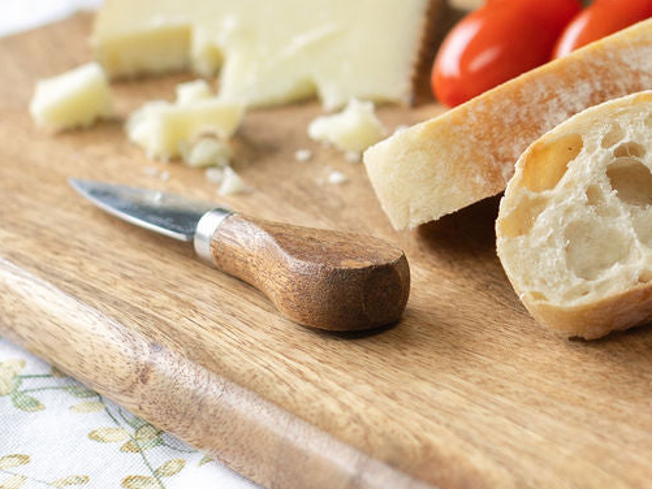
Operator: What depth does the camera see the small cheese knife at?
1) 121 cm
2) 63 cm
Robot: 2
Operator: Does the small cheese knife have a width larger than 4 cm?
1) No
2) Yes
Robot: 1
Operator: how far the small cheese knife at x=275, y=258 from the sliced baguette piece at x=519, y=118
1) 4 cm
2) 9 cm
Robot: 2
